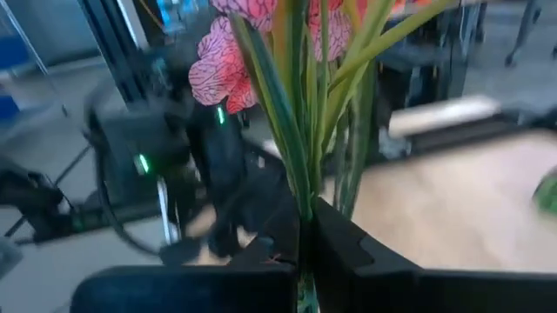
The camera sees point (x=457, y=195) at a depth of 44 cm.
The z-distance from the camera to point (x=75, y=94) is 403 cm.
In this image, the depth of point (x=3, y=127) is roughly 339 cm.
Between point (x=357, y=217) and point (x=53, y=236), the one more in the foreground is point (x=357, y=217).
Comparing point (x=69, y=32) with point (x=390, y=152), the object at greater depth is point (x=69, y=32).
